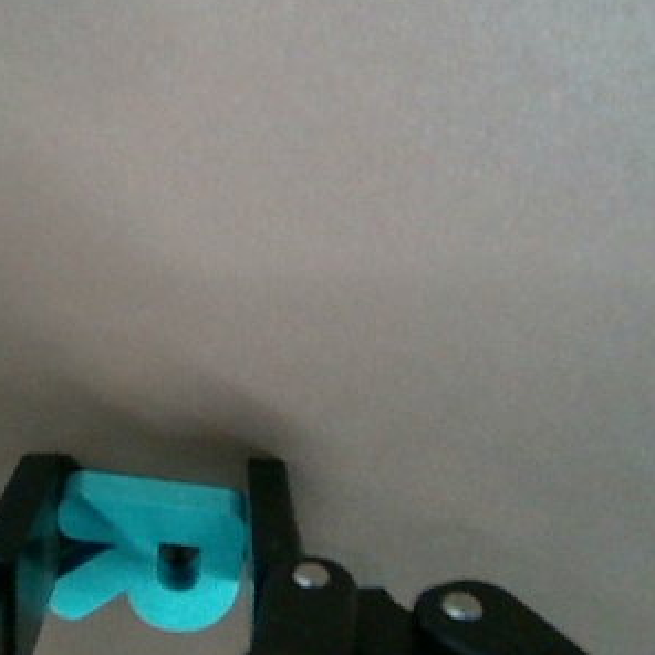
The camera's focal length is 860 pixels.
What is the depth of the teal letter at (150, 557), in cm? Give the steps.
Physical size: about 2.4 cm
Opposite edges: (143, 620), (160, 481)
Apparent size = sqrt((160 - 143)^2 + (620 - 481)^2) = 140 px
Depth = focal length * physical size / apparent size = 860 * 2.4 / 140 = 14.7 cm
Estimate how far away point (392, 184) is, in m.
0.142
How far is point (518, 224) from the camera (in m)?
0.143
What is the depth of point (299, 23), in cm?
13.7
